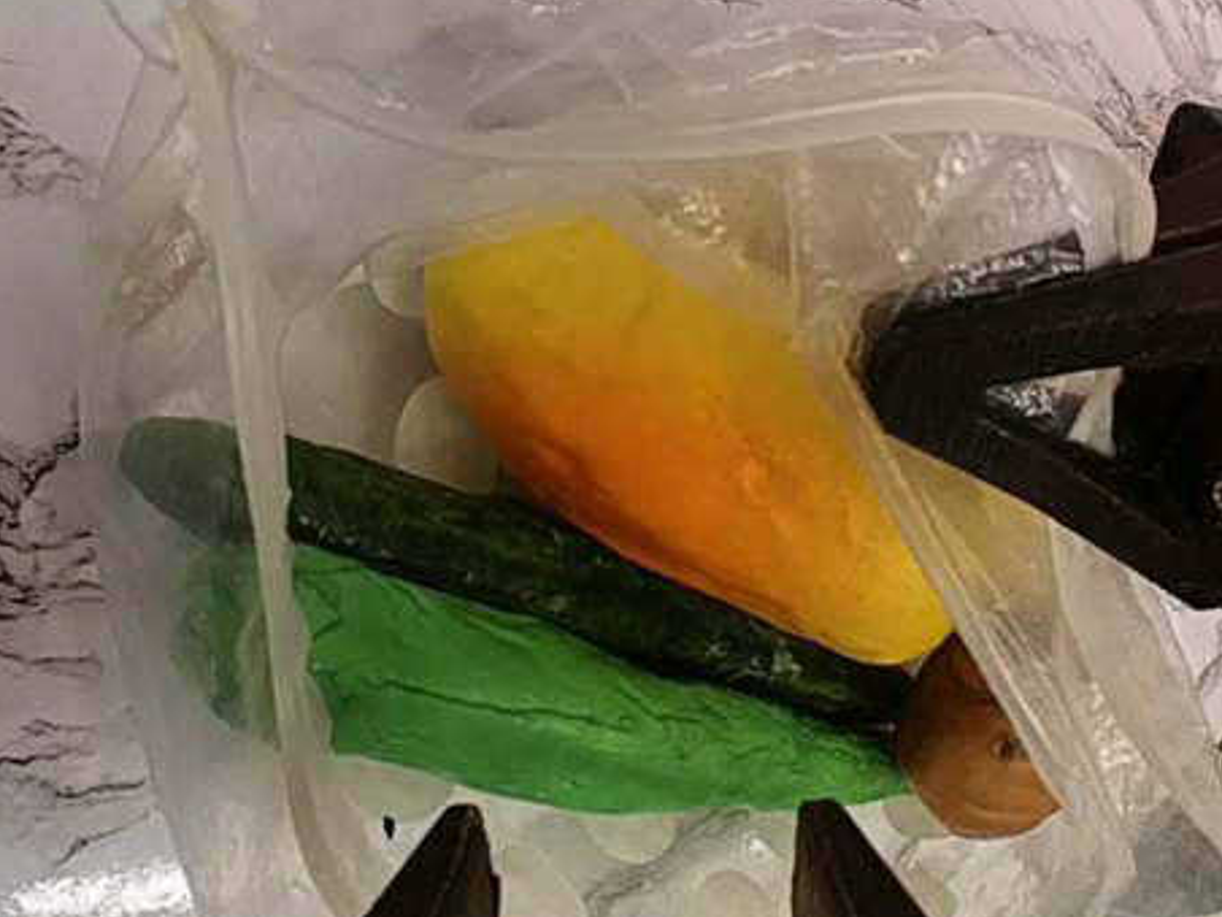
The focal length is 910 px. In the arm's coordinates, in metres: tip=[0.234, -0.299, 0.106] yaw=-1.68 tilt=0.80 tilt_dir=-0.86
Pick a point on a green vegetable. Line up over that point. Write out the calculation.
Green vegetable: at (501, 553)
Where the gripper would land: (481, 754)
Error right in the picture: about 0.012 m
Error up in the picture: about 0.029 m
Picture right, in the arm's axes = (cos(yaw), sin(yaw)) = (cos(-1.68), sin(-1.68)) = (-0.109, -0.994)
Picture up, in the arm's axes = (-sin(yaw), cos(yaw)) = (0.994, -0.109)
Move = error right * picture right + error up * picture up = 0.012 * (-0.109, -0.994) + 0.029 * (0.994, -0.109) = (0.028, -0.015) m
Target = tip + move = (0.234, -0.299) + (0.028, -0.015) = (0.262, -0.314) m
Length of the move = sqrt(0.028^2 + (-0.015)^2) = 0.032 m
Lined up before the move (within 0.02 m)? 0.032 >= 0.02, so no
